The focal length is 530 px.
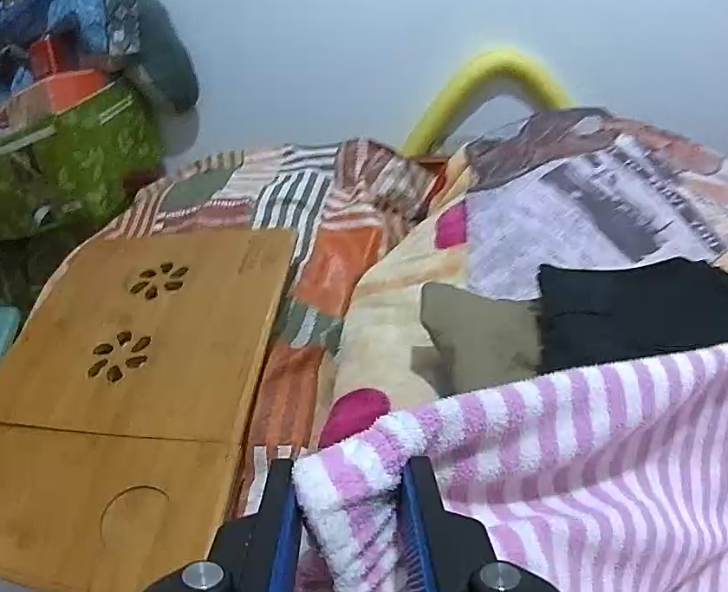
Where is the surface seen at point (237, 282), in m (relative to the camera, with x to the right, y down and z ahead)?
(-0.150, -0.017, 0.617)

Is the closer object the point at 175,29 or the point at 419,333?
the point at 419,333

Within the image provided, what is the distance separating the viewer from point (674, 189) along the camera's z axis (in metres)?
0.581

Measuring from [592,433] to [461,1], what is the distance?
139.2cm

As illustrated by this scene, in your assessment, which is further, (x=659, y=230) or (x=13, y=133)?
(x=13, y=133)

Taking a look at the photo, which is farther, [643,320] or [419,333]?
[419,333]

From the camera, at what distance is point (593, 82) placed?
4.332ft

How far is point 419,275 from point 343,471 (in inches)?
19.63

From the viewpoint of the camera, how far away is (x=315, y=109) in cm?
146.5

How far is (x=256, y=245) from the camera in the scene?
26.81 inches

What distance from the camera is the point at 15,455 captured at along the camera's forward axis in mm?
422

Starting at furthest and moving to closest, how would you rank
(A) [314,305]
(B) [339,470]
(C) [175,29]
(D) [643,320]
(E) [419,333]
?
(C) [175,29] > (A) [314,305] > (E) [419,333] > (D) [643,320] > (B) [339,470]

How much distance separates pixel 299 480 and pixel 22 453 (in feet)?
1.534

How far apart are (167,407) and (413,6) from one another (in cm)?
122.6

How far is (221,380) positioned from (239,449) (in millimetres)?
83

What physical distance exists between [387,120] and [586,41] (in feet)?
2.024

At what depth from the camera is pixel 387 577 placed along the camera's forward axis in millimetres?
101

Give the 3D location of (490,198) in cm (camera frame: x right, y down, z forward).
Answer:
(15.5, -12.1, 63.5)

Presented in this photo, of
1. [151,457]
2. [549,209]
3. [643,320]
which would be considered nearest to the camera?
[643,320]

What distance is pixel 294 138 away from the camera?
152.4cm

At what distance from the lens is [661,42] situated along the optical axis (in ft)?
3.954

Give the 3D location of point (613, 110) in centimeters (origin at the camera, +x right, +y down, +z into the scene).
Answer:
(71.9, -54.9, 135.6)

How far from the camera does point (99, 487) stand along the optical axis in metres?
0.396
